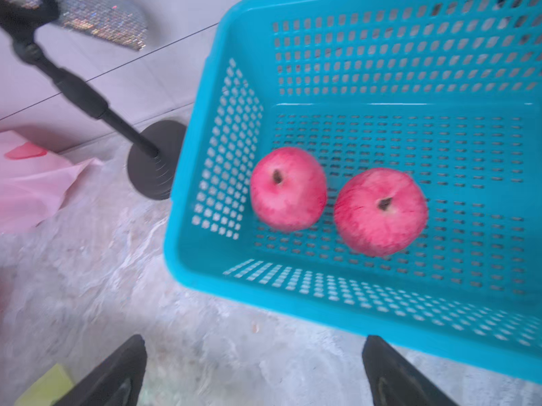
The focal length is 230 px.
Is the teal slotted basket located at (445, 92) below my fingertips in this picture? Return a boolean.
false
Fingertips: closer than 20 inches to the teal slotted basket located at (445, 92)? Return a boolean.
true
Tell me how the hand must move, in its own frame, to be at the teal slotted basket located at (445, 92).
7.9 inches right, 3.4 inches up, 8.3 inches forward
